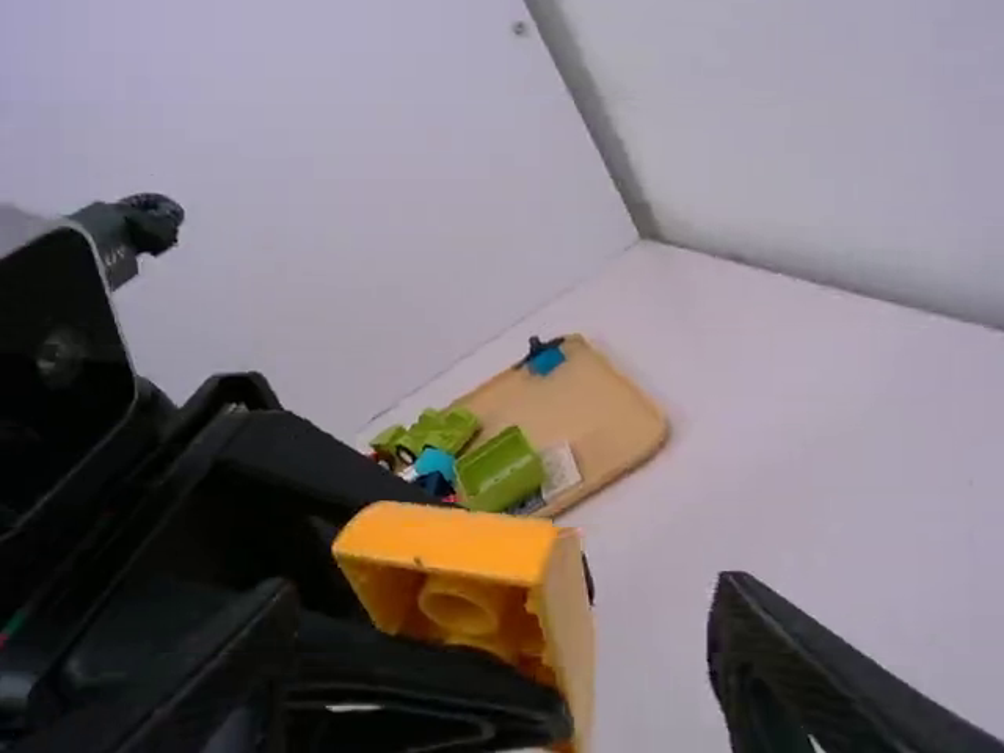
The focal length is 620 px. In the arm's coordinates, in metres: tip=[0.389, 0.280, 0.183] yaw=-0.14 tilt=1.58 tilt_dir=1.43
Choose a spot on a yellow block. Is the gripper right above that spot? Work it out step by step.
Yellow block: at (446, 542)
Going straight down, the gripper lands at: (508, 609)
Offset right in the picture ≈ -0.001 m
Offset up in the picture ≈ 0.000 m
Picture right, in the arm's axes = (cos(yaw), sin(yaw)) = (cos(-0.14), sin(-0.14)) = (0.990, -0.140)
Picture up, in the arm's axes = (-sin(yaw), cos(yaw)) = (0.140, 0.990)
Move = offset right × picture right + offset up × picture up = -0.001 × (0.990, -0.140) + 0.000 × (0.140, 0.990) = (-0.001, 0.000) m
Goal = tip + move = (0.389, 0.280) + (-0.001, 0.000) = (0.388, 0.280) m
Length of the move = √((-0.001)² + 0.000²) = 0.001 m
Lined up (within 0.02 m)? 0.001 < 0.02, so yes
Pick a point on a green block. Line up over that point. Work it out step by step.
Green block: at (501, 469)
Going straight down, the gripper lands at: (508, 609)
Offset right in the picture ≈ -0.109 m
Offset up in the picture ≈ 0.354 m
Picture right, in the arm's axes = (cos(yaw), sin(yaw)) = (cos(-0.14), sin(-0.14)) = (0.990, -0.140)
Picture up, in the arm's axes = (-sin(yaw), cos(yaw)) = (0.140, 0.990)
Move = offset right × picture right + offset up × picture up = -0.109 × (0.990, -0.140) + 0.354 × (0.140, 0.990) = (-0.058, 0.366) m
Goal = tip + move = (0.389, 0.280) + (-0.058, 0.366) = (0.331, 0.646) m
Length of the move = √((-0.058)² + 0.366²) = 0.371 m
Lined up before moving (within 0.02 m)? 0.371 ≥ 0.02, so no
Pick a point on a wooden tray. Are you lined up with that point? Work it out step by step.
Wooden tray: at (640, 443)
Going straight down, the gripper lands at: (508, 609)
Offset right in the picture ≈ 0.002 m
Offset up in the picture ≈ 0.346 m
Picture right, in the arm's axes = (cos(yaw), sin(yaw)) = (cos(-0.14), sin(-0.14)) = (0.990, -0.140)
Picture up, in the arm's axes = (-sin(yaw), cos(yaw)) = (0.140, 0.990)
Move = offset right × picture right + offset up × picture up = 0.002 × (0.990, -0.140) + 0.346 × (0.140, 0.990) = (0.050, 0.342) m
Goal = tip + move = (0.389, 0.280) + (0.050, 0.342) = (0.439, 0.622) m
Length of the move = √(0.050² + 0.342²) = 0.346 m
Lined up (within 0.02 m)? 0.346 ≥ 0.02, so no
